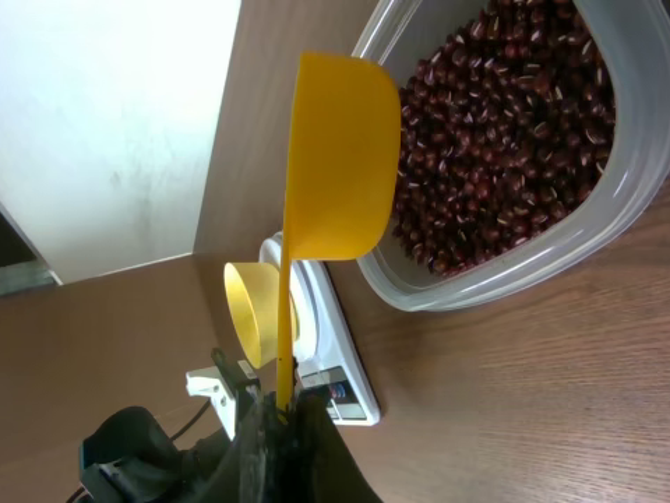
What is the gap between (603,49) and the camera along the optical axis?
0.375ft

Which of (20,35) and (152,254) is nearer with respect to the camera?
(20,35)

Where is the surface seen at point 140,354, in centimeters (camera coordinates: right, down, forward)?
(-51.4, 27.1, 115.5)

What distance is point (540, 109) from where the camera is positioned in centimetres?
17.6

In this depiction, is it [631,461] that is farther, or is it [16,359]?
[16,359]

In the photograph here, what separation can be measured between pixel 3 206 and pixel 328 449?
2.868ft

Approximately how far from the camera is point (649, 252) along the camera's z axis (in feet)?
0.626

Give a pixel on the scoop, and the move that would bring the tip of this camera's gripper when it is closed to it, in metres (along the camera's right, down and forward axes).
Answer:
(338,155), offset (0.009, -0.059, 0.020)

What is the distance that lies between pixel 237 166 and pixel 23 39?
0.311 meters

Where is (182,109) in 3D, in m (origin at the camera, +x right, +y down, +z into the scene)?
(-0.232, -0.215, 0.669)

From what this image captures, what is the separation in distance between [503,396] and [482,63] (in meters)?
0.194

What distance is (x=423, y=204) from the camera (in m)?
0.230

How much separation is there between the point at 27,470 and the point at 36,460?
2.6 cm

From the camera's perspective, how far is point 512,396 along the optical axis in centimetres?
27.7

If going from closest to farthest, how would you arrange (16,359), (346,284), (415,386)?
1. (415,386)
2. (346,284)
3. (16,359)

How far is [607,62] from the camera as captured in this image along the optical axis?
0.374ft

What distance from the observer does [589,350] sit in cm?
22.5

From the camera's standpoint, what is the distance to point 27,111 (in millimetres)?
548
